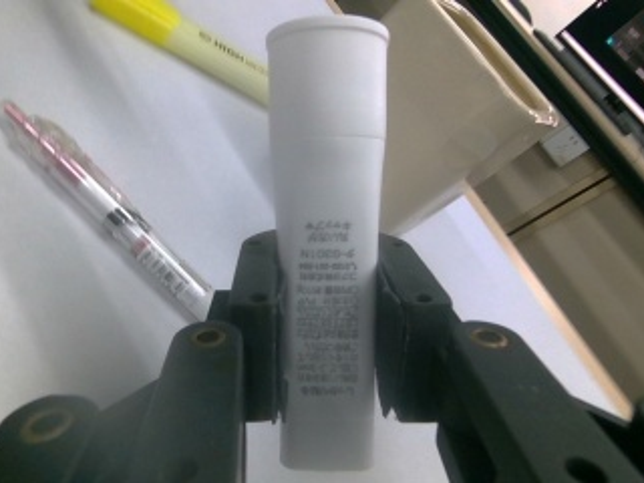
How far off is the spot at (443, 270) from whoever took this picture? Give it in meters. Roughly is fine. The camera is 0.30 m from the spot at (443, 270).
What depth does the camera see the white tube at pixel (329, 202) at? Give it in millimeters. 85 mm or so.
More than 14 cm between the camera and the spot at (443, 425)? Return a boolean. False
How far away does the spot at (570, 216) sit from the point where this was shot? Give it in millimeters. 1369 mm or so.
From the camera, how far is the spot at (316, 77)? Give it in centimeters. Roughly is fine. Its depth is about 8 cm.
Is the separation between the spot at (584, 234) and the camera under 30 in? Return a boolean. False
